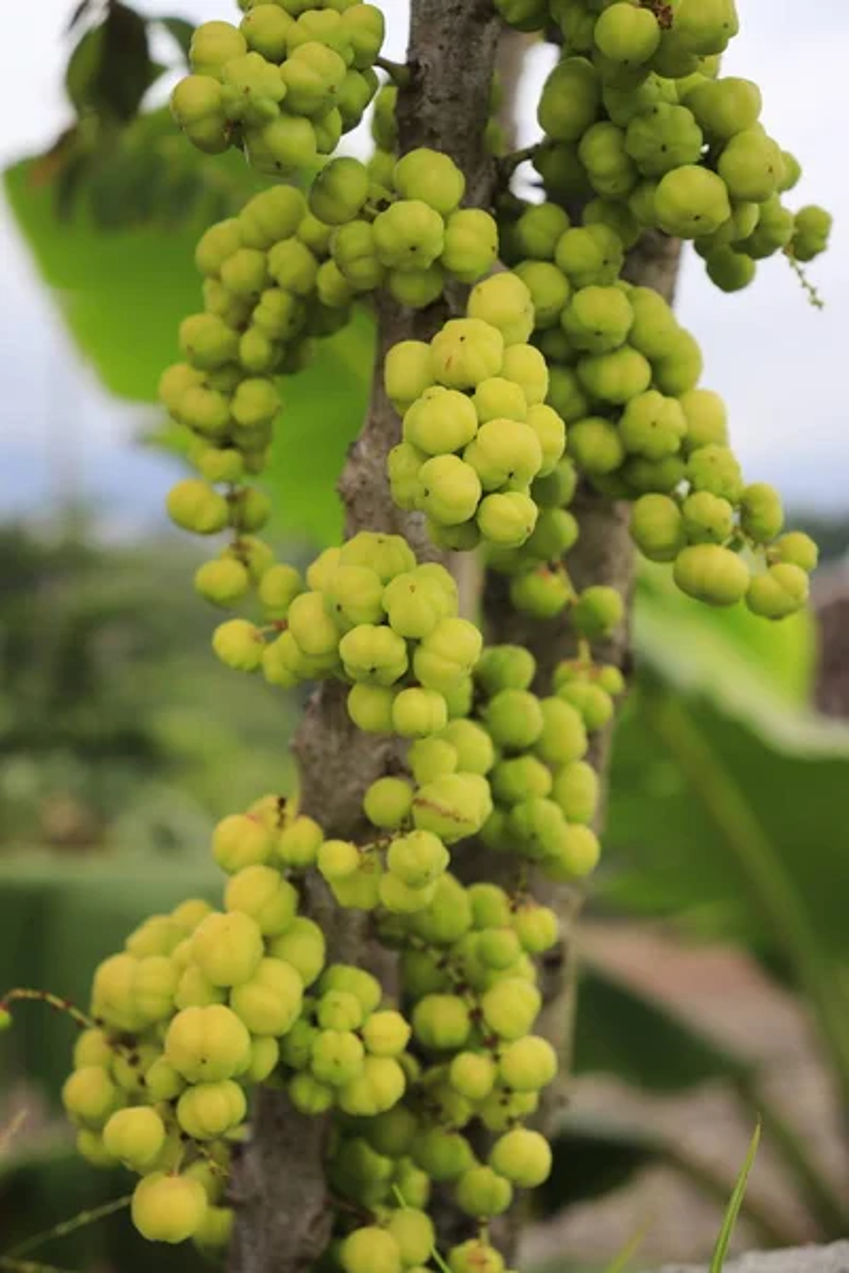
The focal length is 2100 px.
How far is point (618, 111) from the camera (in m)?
0.524
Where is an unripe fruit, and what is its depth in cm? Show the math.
Position in the image: (206, 1044)
Edges: (166, 1040), (249, 1047)
Span in pixels = √((249 − 166)² + (1047 − 1040)²) = 83 px
Physical span ≈ 2.1 cm
Distance from the camera = focal length × physical span ÷ span in pixels = 2100 × 2.1 ÷ 83 = 53.1 cm
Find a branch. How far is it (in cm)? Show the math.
Position in the image: (548, 650)
Edges: (506, 1252), (650, 234)
Span in pixels = √((650 − 506)² + (1252 − 234)²) = 1028 px
Physical span ≈ 32.2 cm
Distance from the camera = focal length × physical span ÷ span in pixels = 2100 × 32.2 ÷ 1028 = 65.8 cm
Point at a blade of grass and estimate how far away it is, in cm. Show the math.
Position in the image: (735, 1206)
Edges: (714, 1271), (758, 1123)
Span in pixels = √((758 − 714)² + (1271 − 1123)²) = 154 px
Physical span ≈ 3.8 cm
Distance from the camera = focal length × physical span ÷ span in pixels = 2100 × 3.8 ÷ 154 = 51.8 cm
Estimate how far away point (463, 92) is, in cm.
53.7
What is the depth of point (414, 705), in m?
0.506
